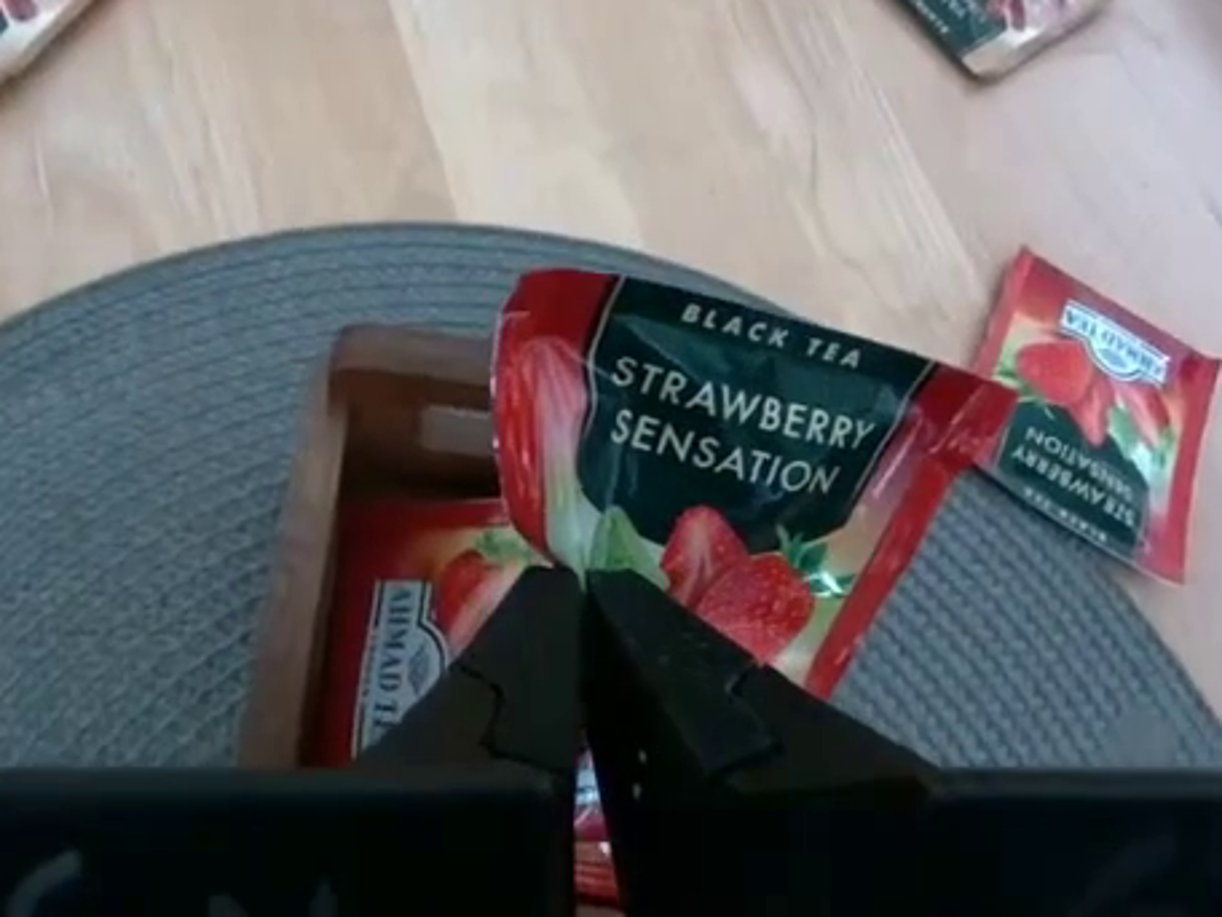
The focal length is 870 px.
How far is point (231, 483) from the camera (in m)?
0.18
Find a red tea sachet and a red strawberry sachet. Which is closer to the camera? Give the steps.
Red tea sachet: pixel (1097, 451), depth ~ 22.1 cm
Red strawberry sachet: pixel (735, 449), depth ~ 11.1 cm
Compare the depths: 11.1 < 22.1
Answer: red strawberry sachet
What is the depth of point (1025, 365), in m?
0.23
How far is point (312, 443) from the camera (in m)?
0.14
